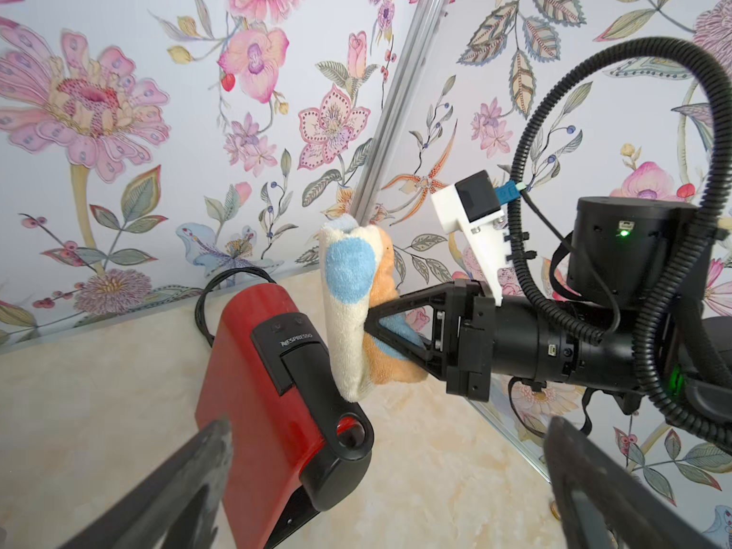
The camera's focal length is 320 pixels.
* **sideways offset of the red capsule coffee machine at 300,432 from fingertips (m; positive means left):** +0.07
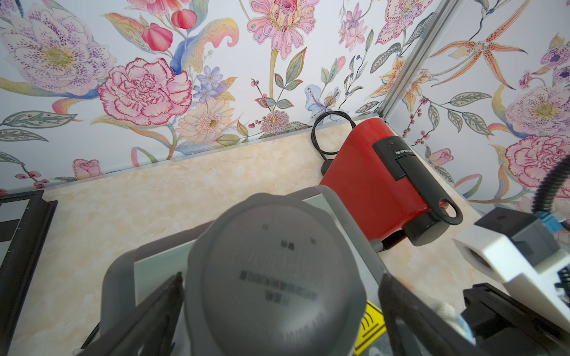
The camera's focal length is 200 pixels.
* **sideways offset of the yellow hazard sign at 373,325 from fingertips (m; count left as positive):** -0.05
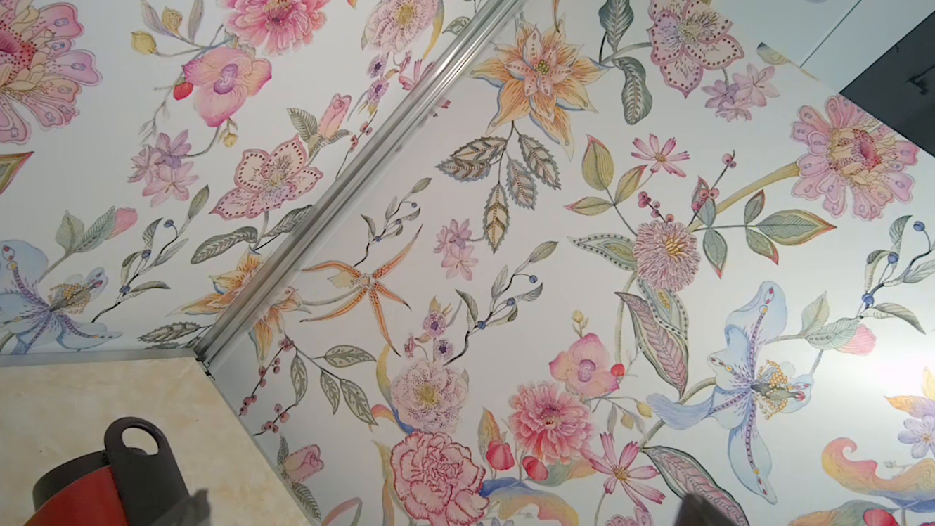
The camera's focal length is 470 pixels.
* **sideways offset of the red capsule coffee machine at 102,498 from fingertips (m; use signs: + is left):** +0.19
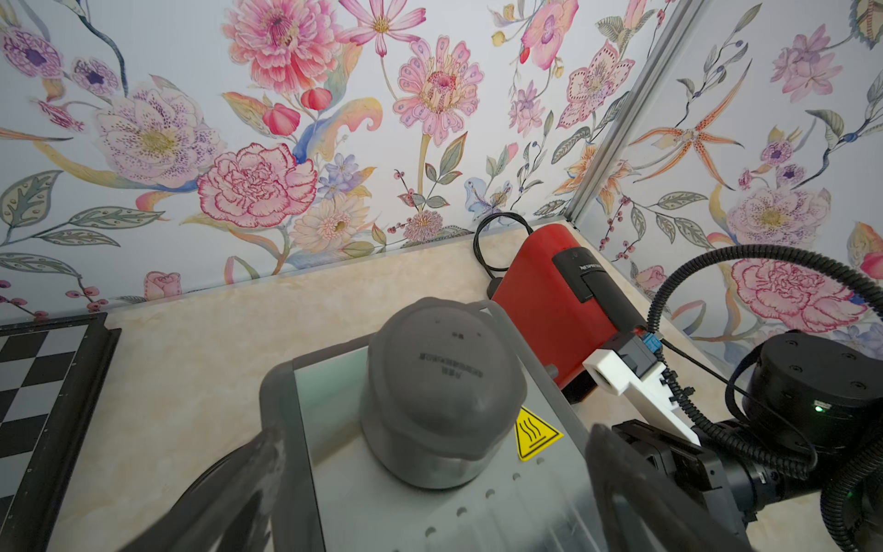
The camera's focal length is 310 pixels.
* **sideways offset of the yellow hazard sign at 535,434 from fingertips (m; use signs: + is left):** -0.05
